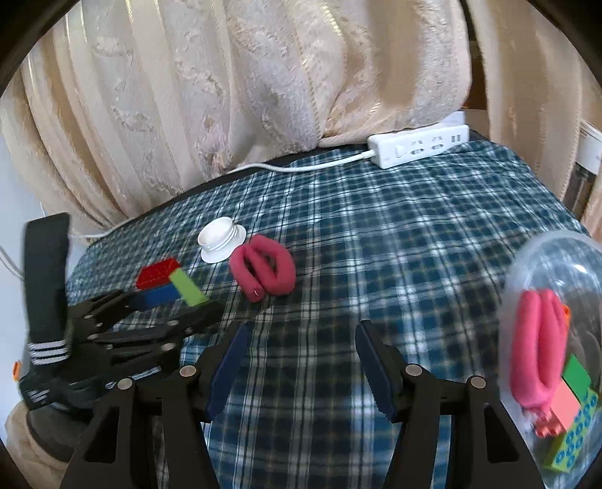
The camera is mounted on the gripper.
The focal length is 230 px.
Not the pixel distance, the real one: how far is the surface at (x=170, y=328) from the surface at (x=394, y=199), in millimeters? 249 millimeters
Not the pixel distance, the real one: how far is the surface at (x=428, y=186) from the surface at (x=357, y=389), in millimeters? 240 millimeters
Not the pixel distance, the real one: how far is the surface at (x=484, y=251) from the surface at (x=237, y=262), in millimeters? 229 millimeters
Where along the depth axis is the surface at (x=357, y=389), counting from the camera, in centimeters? It's roughly 13.1 centimeters from the lens.
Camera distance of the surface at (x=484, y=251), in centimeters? 16.2 centimeters from the camera.
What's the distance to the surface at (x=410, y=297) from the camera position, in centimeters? The depth is 16.2 centimeters.
